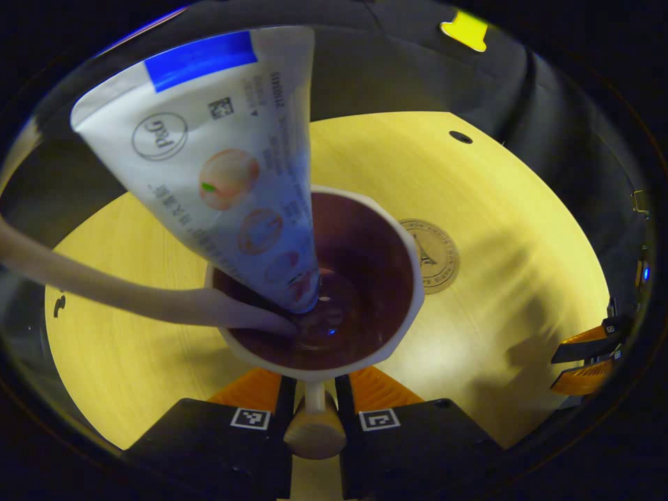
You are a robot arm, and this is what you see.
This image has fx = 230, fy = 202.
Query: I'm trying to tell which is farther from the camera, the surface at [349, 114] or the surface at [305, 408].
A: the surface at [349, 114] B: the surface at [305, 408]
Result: A: the surface at [349, 114]
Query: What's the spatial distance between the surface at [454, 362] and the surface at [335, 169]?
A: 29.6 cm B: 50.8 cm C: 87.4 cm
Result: A: 29.6 cm
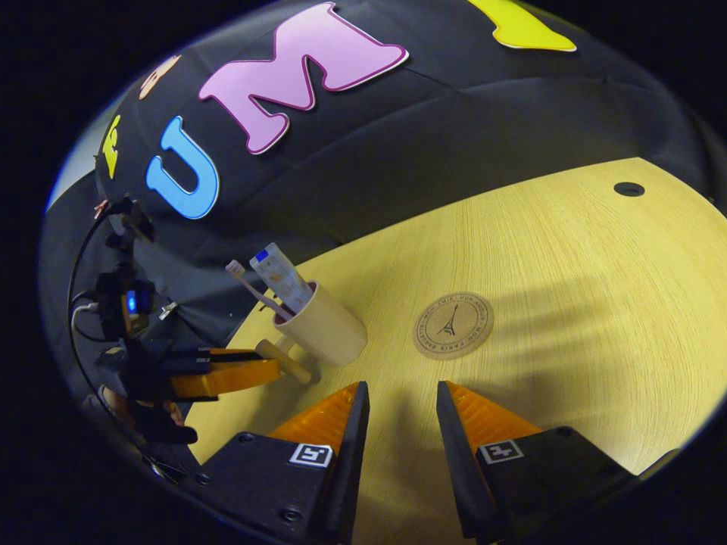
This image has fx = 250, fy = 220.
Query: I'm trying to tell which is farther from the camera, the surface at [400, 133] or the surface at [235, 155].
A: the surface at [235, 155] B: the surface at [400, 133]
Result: A: the surface at [235, 155]
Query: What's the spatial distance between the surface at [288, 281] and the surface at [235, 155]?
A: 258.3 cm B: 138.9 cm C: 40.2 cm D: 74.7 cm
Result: C: 40.2 cm
